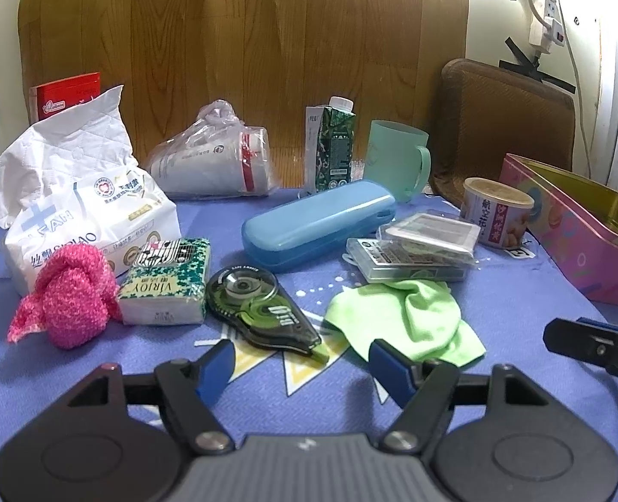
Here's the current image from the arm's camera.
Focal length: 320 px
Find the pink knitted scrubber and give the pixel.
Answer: (65, 295)
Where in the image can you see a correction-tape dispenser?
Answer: (263, 311)
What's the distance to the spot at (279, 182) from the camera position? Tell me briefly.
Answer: The camera sees the spot at (279, 182) at a depth of 43.1 cm.
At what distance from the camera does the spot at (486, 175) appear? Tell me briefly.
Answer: The camera is separated from the spot at (486, 175) by 48.2 cm.
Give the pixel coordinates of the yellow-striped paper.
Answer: I can't answer that: there isn't a yellow-striped paper in the photo.
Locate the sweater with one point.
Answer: No sweater in view, so I can't say.
